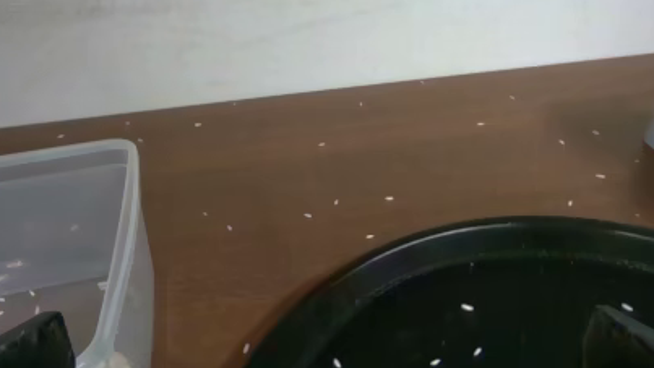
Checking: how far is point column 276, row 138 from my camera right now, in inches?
21.1 in
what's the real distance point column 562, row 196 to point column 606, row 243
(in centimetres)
7.9 cm
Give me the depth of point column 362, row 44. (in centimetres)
60.7 cm
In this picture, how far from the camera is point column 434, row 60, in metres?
0.629 m
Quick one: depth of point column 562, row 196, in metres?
0.421 m
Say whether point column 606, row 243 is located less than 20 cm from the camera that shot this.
nope
